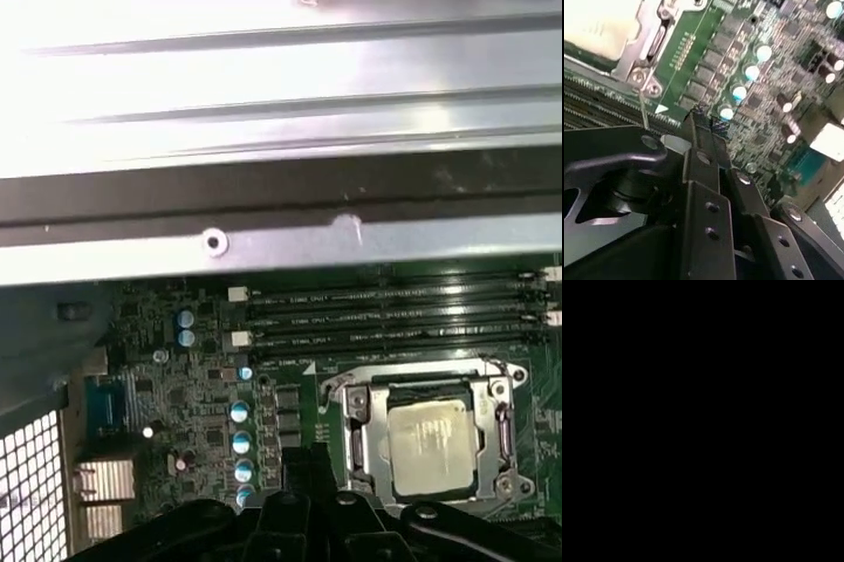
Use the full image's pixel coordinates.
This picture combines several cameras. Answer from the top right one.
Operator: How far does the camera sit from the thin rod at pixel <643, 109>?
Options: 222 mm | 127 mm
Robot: 222 mm
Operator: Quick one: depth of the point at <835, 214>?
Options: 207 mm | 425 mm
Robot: 207 mm
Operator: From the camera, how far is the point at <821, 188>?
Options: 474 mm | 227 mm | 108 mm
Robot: 227 mm
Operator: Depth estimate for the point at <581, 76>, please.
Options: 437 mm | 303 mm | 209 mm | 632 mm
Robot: 209 mm
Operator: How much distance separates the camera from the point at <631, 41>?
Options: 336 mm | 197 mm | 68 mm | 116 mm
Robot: 197 mm
